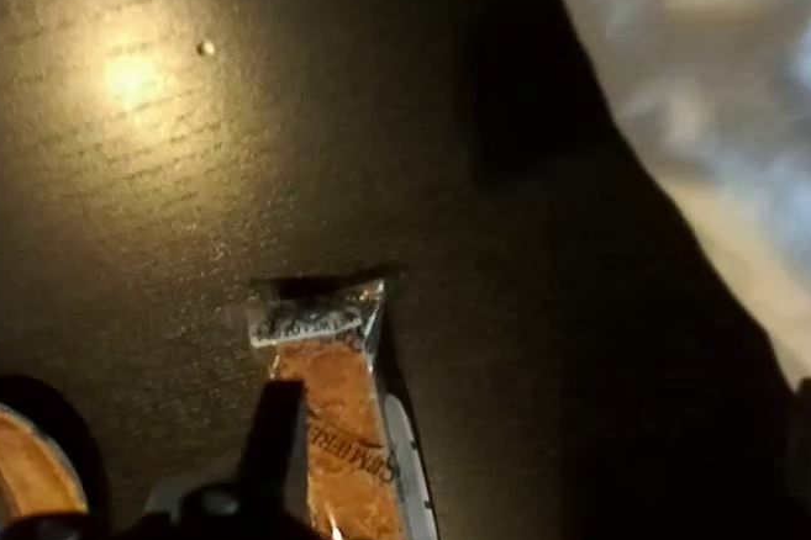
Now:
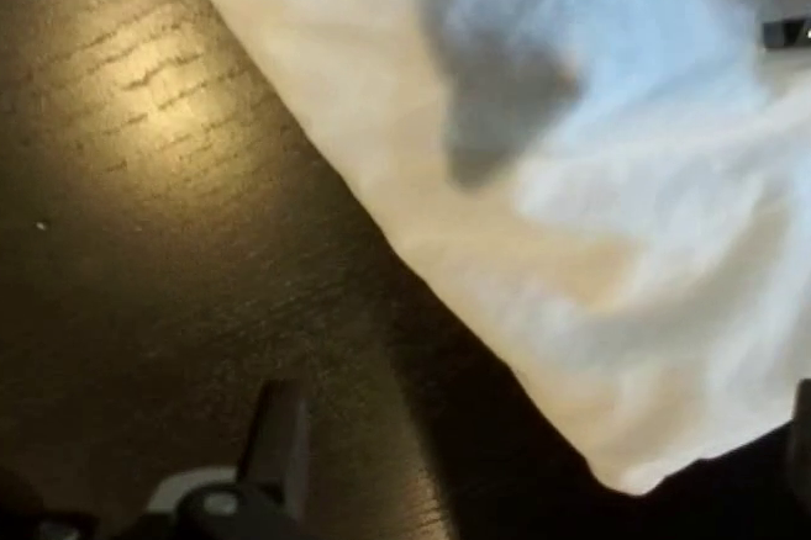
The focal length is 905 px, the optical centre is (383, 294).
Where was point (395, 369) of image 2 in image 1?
[560, 273]
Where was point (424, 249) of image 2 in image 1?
[656, 114]
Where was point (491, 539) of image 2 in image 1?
[614, 492]
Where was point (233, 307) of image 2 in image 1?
[397, 175]
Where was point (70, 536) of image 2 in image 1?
on the gripper
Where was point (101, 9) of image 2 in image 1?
out of view
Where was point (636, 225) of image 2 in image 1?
out of view
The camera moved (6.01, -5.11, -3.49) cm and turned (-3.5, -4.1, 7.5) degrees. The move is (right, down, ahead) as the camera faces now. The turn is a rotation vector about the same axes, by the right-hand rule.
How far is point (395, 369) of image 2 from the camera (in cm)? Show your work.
Same point in image 1: (560, 273)
Lens distortion: small
Without the rotation = (560, 273) rotated by (3.5, 4.1, -7.5) degrees = (621, 189)
Parallax in x = 621 - 395 = 226 px
Pixels from centre = 621 - 383 = 238 px
Depth = (focal length * move right - pixels from centre * move ahead) / parallax = (905 * 6.01 - 238 * (-3.49)) / 226 = (5439.05 - (-830.62)) / 226 = 6269.67 / 226 = 27.7 cm
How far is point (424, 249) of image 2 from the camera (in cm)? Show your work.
Same point in image 1: (656, 114)
Lens distortion: small
Without the rotation = (656, 114) rotated by (3.5, 4.1, -7.5) degrees = (702, 11)
Parallax in x = 702 - 424 = 278 px
Pixels from centre = 702 - 383 = 319 px
Depth = (focal length * move right - pixels from centre * move ahead) / parallax = (905 * 6.01 - 319 * (-3.49)) / 278 = (5439.05 - (-1113.31)) / 278 = 6552.36 / 278 = 23.6 cm
